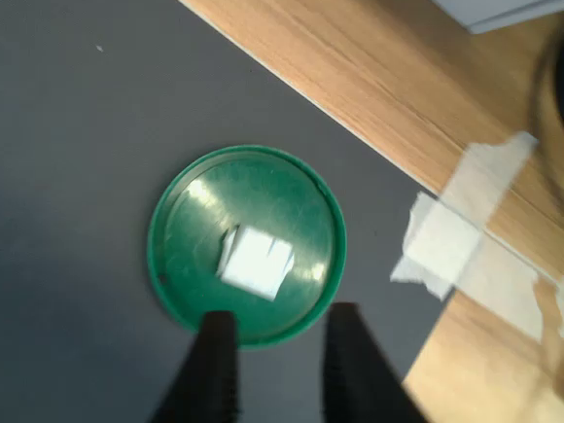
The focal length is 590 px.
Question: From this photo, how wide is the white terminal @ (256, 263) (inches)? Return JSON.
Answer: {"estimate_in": 1.1}

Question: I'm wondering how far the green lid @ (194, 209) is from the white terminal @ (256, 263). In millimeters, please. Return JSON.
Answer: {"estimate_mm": 34}

